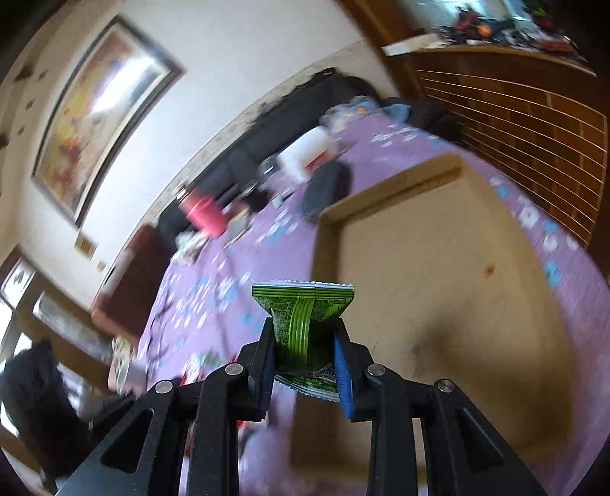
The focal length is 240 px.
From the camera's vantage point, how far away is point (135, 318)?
126.9 cm

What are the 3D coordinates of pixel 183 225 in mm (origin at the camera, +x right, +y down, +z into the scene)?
(-892, -291, 1596)

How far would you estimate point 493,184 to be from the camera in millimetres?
194

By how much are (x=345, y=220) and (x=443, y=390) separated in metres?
0.28

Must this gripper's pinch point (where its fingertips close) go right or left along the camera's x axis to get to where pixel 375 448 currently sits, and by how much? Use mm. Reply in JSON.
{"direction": "right", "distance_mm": 18}

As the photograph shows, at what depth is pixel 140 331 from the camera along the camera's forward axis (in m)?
1.27

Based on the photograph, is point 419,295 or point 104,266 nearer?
point 419,295

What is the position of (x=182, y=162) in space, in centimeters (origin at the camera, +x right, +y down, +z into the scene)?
(-91.2, -78.1, 151.8)

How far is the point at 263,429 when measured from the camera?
0.686ft

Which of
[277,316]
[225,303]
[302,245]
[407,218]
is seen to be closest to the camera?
[277,316]

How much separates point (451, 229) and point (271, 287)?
0.20m

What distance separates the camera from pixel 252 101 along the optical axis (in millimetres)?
1317

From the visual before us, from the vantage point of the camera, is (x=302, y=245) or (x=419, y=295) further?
(x=302, y=245)

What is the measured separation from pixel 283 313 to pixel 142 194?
6.902ft

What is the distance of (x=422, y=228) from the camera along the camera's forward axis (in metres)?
0.24

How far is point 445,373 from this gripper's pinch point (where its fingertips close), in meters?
0.12

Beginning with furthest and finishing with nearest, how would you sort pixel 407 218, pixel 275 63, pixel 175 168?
pixel 175 168 → pixel 275 63 → pixel 407 218

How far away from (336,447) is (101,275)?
120.97 inches

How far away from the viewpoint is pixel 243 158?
1.37m

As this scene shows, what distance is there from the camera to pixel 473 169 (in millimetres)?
187

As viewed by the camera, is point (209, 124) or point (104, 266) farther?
point (104, 266)

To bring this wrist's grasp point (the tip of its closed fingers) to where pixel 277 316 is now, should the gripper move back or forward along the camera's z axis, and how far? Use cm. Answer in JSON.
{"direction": "back", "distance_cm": 2.1}

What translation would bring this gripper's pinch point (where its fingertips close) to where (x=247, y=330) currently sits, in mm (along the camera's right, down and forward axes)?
(-78, 59, 191)

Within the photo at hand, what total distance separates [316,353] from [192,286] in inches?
21.03

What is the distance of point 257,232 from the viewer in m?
0.49

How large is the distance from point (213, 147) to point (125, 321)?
1.37m

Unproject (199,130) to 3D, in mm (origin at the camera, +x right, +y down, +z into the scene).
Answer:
(-739, -967, 1388)
